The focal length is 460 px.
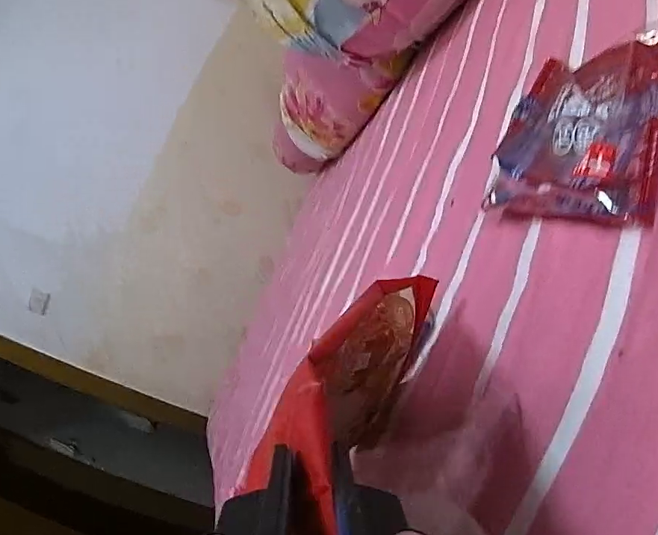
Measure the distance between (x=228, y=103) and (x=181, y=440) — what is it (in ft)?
10.826

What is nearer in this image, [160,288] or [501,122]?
[501,122]

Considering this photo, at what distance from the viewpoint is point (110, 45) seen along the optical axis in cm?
160.2

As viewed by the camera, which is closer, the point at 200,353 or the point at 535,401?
the point at 535,401

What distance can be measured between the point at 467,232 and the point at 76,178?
165.1cm

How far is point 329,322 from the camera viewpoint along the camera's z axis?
507 mm

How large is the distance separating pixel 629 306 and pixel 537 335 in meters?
0.051

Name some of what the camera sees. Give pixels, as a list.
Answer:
- red paper bag (352, 376)

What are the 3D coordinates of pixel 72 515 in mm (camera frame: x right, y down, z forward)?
(-1575, 1445, 2181)

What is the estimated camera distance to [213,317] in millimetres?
1628

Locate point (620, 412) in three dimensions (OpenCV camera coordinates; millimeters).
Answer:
(97, 43, 124)

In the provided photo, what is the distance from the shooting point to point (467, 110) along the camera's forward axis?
1.243ft

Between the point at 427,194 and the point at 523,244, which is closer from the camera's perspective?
the point at 523,244

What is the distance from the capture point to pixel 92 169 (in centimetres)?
155.6

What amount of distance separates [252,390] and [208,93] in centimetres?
129.8

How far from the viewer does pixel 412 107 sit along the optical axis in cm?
56.3

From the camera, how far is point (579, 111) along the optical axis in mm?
187

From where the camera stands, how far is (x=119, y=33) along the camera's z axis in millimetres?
1613
